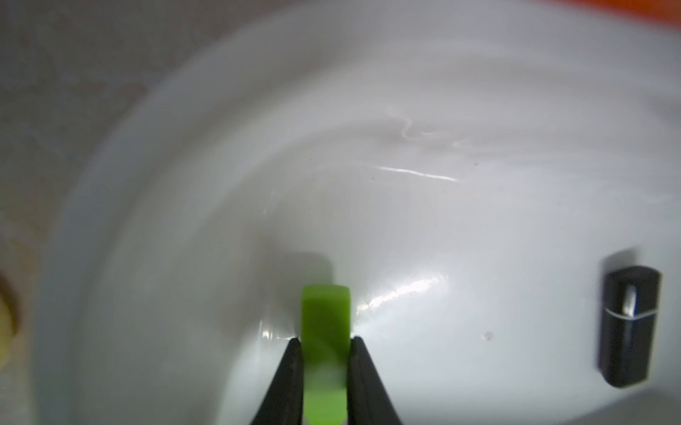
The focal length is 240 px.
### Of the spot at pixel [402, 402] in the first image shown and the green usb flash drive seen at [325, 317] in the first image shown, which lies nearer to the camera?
the green usb flash drive seen at [325, 317] in the first image shown

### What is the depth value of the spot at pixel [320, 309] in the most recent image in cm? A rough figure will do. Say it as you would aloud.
eight centimetres

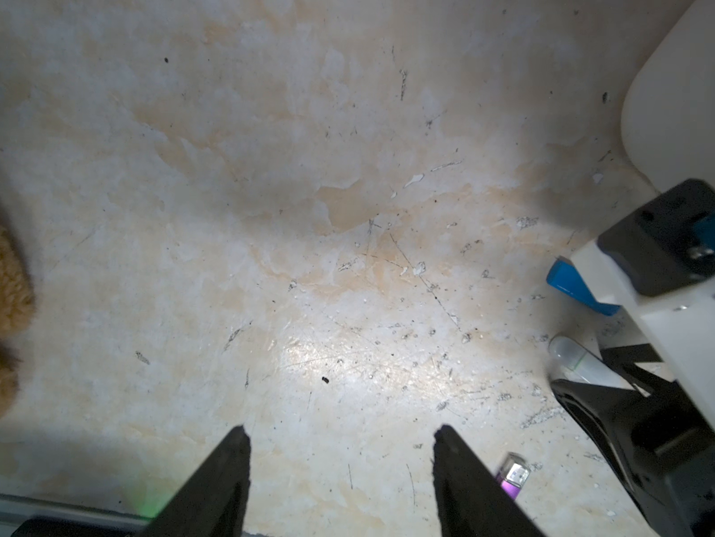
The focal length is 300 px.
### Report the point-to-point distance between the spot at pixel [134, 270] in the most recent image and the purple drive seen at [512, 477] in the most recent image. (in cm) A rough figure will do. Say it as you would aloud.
thirty centimetres

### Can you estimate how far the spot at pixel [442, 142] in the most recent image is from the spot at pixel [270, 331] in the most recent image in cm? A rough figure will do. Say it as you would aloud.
sixteen centimetres

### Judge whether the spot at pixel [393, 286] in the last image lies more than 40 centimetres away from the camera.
no

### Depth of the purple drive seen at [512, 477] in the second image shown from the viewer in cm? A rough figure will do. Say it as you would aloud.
twenty-two centimetres

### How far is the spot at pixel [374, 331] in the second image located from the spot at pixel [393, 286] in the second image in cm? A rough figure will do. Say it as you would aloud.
three centimetres

